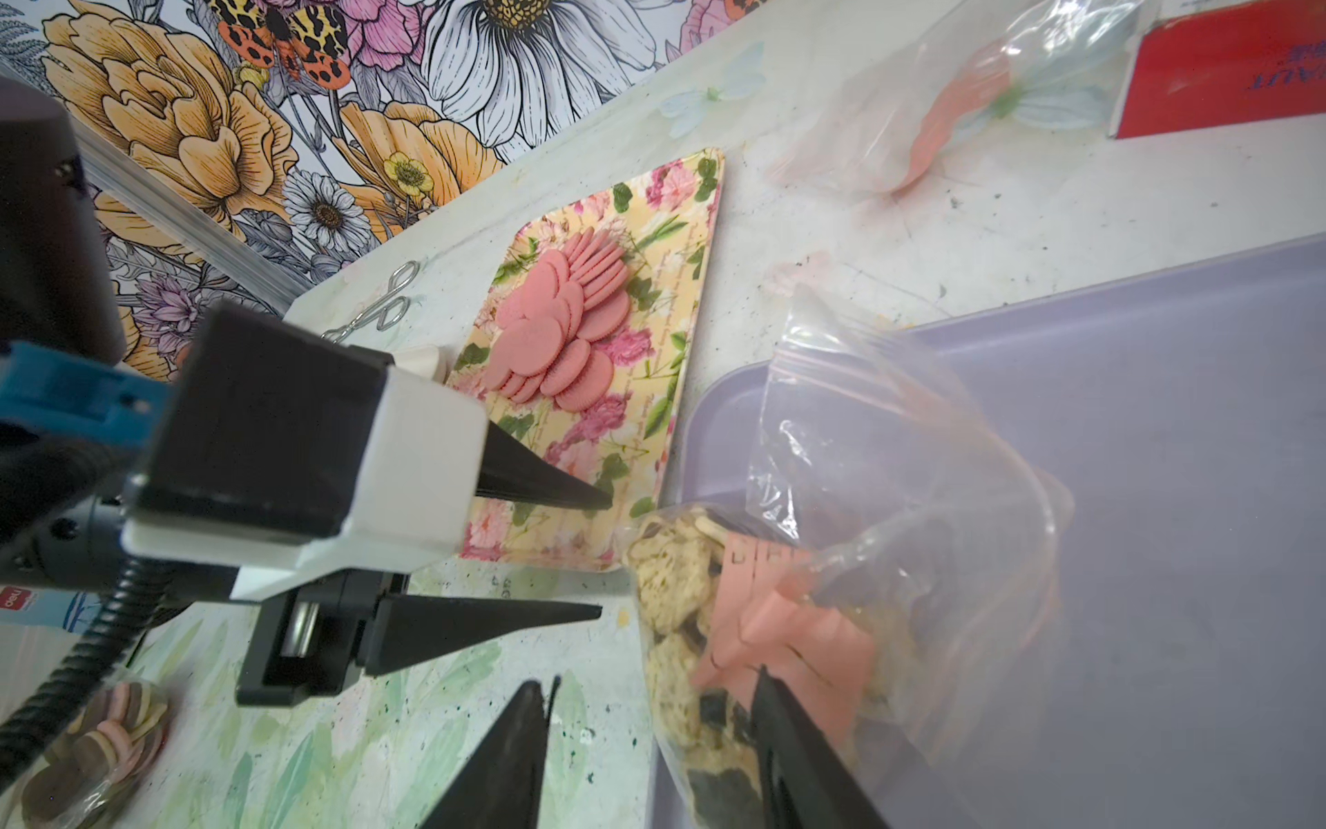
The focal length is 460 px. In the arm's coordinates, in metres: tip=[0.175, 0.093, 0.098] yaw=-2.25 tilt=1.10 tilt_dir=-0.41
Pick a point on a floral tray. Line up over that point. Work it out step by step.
Floral tray: pixel (610, 441)
Spot straight below the gripper: (727, 713)
Gap right in the picture ≈ -0.079 m
Gap up in the picture ≈ 0.131 m
Picture right, in the arm's axes = (cos(yaw), sin(yaw)) = (cos(-2.25), sin(-2.25)) = (-0.628, -0.778)
Picture up, in the arm's axes = (-sin(yaw), cos(yaw)) = (0.778, -0.628)
Move = gap right × picture right + gap up × picture up = -0.079 × (-0.628, -0.778) + 0.131 × (0.778, -0.628) = (0.152, -0.021) m
Target = tip + move = (0.175, 0.093) + (0.152, -0.021) = (0.327, 0.072) m
Length of the move = √(0.152² + (-0.021)²) = 0.153 m
Lined up already (within 0.02 m)? 0.153 ≥ 0.02, so no
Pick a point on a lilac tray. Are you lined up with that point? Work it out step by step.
Lilac tray: pixel (1153, 384)
Spot straight below the gripper: (727, 713)
Gap right in the picture ≈ 0.143 m
Gap up in the picture ≈ 0.091 m
Picture right, in the arm's axes = (cos(yaw), sin(yaw)) = (cos(-2.25), sin(-2.25)) = (-0.628, -0.778)
Picture up, in the arm's axes = (-sin(yaw), cos(yaw)) = (0.778, -0.628)
Move = gap right × picture right + gap up × picture up = 0.143 × (-0.628, -0.778) + 0.091 × (0.778, -0.628) = (-0.019, -0.168) m
Target = tip + move = (0.175, 0.093) + (-0.019, -0.168) = (0.156, -0.075) m
Length of the move = √((-0.019)² + (-0.168)²) = 0.169 m
Lined up (within 0.02 m)? 0.169 ≥ 0.02, so no
